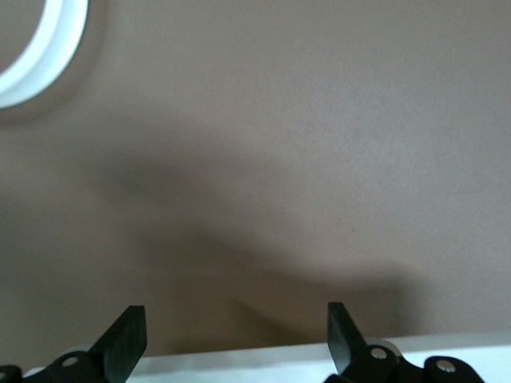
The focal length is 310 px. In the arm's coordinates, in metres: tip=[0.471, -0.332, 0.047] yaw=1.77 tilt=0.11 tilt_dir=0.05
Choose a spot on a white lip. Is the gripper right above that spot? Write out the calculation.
White lip: pixel (52, 47)
Where the gripper would land: (244, 266)
Gap right in the picture ≈ -0.107 m
Gap up in the picture ≈ 0.144 m
Picture right, in the arm's axes = (cos(yaw), sin(yaw)) = (cos(1.77), sin(1.77)) = (-0.198, 0.980)
Picture up, in the arm's axes = (-sin(yaw), cos(yaw)) = (-0.980, -0.198)
Move = gap right × picture right + gap up × picture up = -0.107 × (-0.198, 0.980) + 0.144 × (-0.980, -0.198) = (-0.120, -0.133) m
New position = tip + move = (0.471, -0.332) + (-0.120, -0.133) = (0.351, -0.465) m
Distance to move = √((-0.120)² + (-0.133)²) = 0.179 m
Lined up (within 0.02 m)? 0.179 ≥ 0.02, so no
